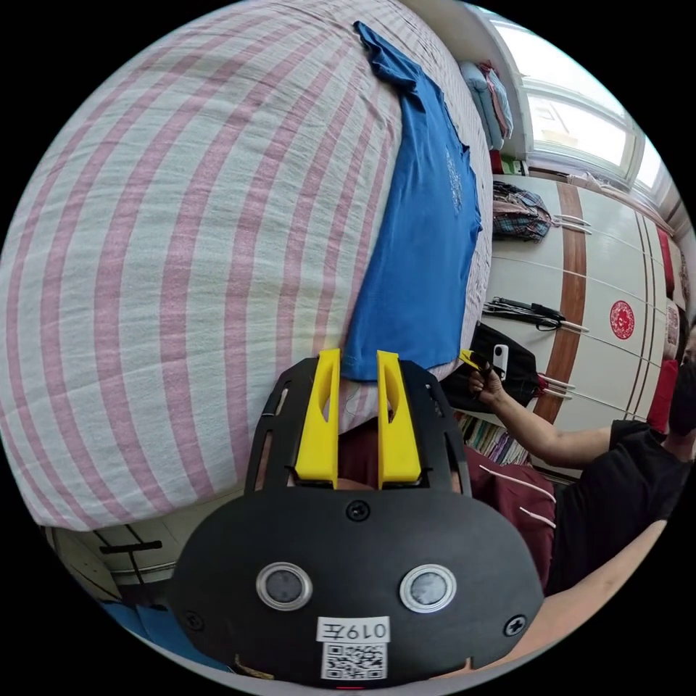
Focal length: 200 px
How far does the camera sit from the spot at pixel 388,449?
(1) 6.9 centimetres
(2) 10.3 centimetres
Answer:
(1) 6.9 centimetres
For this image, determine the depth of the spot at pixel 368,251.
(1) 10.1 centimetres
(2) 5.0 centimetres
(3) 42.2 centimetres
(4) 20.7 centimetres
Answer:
(4) 20.7 centimetres
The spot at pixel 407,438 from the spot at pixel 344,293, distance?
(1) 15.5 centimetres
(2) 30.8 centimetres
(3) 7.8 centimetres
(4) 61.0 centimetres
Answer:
(1) 15.5 centimetres
